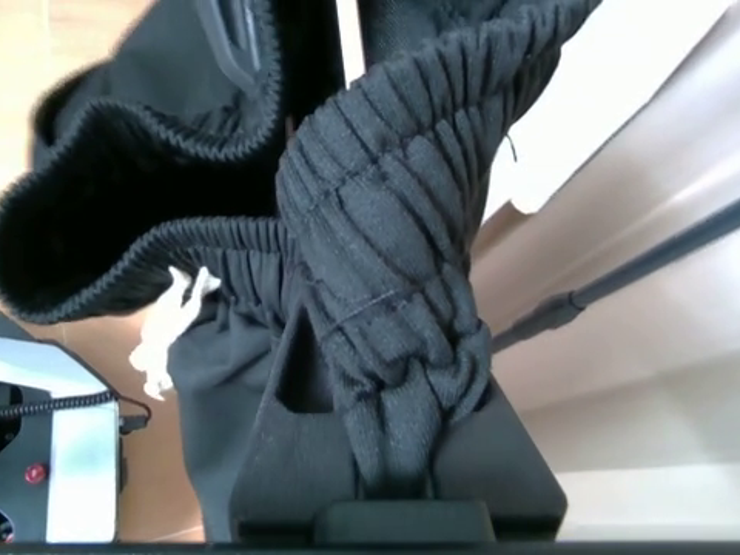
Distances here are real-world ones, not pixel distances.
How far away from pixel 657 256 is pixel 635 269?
0.025 m

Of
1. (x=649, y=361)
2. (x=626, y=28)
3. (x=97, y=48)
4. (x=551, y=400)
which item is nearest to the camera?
(x=626, y=28)

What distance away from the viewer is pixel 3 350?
788 mm

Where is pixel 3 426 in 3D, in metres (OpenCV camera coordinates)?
(-0.607, 0.247, 0.765)

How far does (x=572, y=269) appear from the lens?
0.913m

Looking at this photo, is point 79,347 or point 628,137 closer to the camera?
point 628,137

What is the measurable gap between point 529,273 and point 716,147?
0.377 meters

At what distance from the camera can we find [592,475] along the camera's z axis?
2.938 feet

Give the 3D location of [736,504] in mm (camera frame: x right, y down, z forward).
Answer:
(471, 294, 680)

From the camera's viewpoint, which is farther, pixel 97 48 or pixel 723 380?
pixel 97 48

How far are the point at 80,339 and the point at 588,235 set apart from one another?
1.038 metres

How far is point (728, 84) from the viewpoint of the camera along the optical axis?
1.977ft

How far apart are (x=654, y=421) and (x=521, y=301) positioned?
1.092ft

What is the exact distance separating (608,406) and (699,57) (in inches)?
20.81

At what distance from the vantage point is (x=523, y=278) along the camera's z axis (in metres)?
0.981

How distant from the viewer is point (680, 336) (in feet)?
2.379

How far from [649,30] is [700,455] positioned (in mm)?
554

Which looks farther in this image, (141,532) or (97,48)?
(97,48)

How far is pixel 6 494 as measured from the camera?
71.6cm

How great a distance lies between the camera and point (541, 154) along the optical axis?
2.514 ft

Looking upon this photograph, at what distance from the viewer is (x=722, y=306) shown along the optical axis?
66.2 cm

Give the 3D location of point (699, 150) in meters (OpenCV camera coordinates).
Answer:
(0.417, -0.162, 0.668)

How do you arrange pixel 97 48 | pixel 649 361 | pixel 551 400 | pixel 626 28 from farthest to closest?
pixel 97 48
pixel 551 400
pixel 649 361
pixel 626 28
